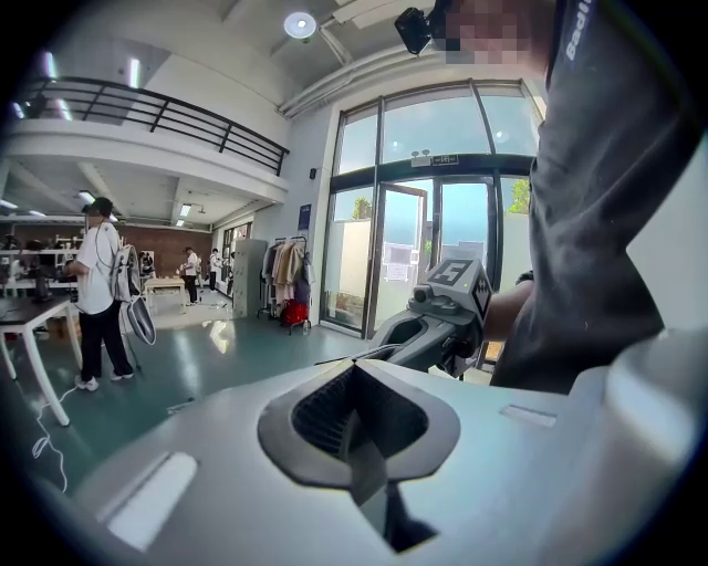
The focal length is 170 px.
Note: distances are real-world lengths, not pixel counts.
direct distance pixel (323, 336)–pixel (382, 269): 1.32 m.
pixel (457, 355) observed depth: 0.20 m.
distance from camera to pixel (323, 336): 2.41 m.
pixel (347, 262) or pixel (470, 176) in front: Pixel (470, 176).
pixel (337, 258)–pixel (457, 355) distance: 2.61 m.
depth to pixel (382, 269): 2.33 m.
